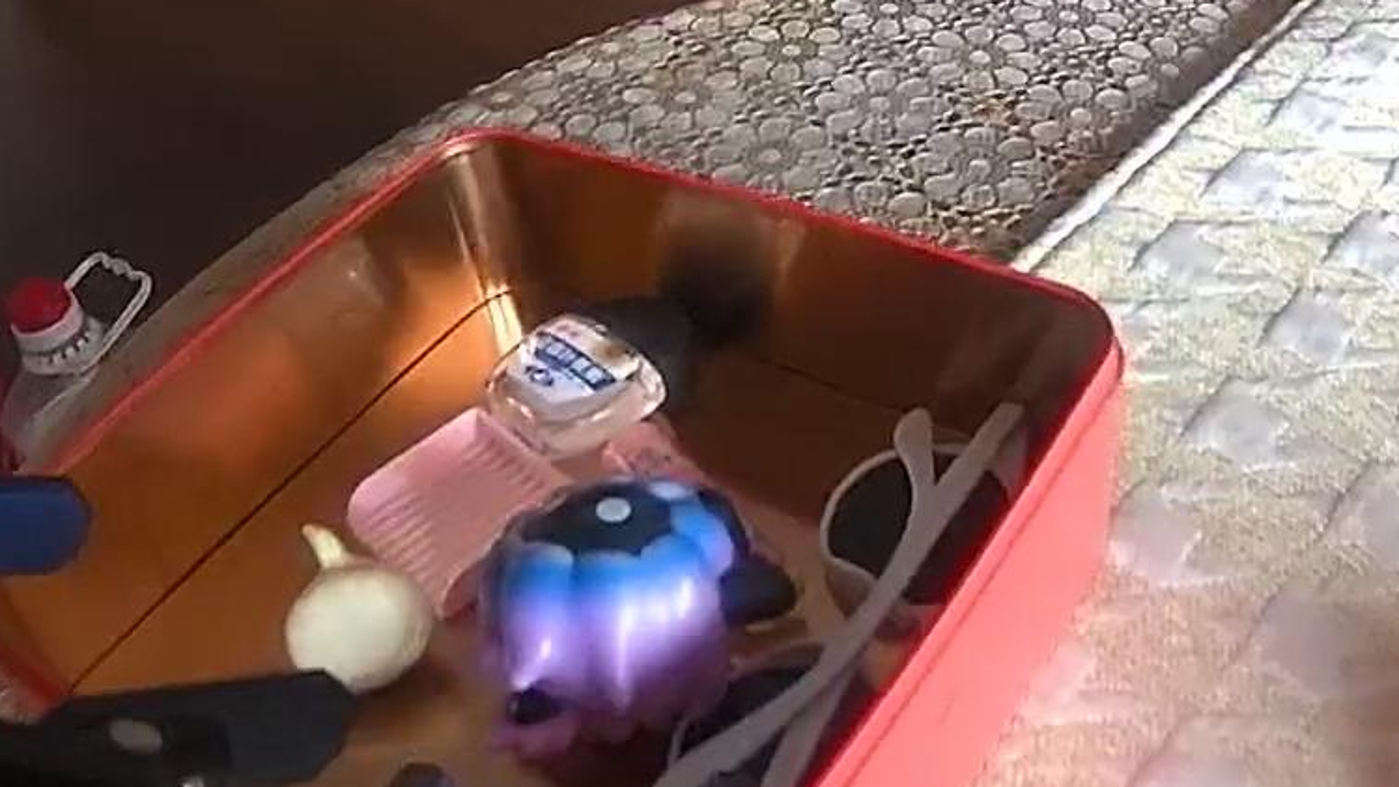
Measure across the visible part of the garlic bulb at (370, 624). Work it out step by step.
Actual span ≈ 2.9 cm
Edge pixels: (299, 596), (426, 647)
Span in the image = √((426 - 299)² + (647 - 596)²) = 137 px
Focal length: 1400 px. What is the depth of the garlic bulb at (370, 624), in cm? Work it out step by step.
Distance = focal length × actual span / span in the image = 1400 × 2.9 / 137 = 29.6 cm
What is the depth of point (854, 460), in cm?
32.3
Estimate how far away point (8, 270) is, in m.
1.453
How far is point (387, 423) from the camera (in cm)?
36.5
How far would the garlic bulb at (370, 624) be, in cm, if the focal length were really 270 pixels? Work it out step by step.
Distance = focal length × actual span / span in the image = 270 × 2.9 / 137 = 5.7 cm
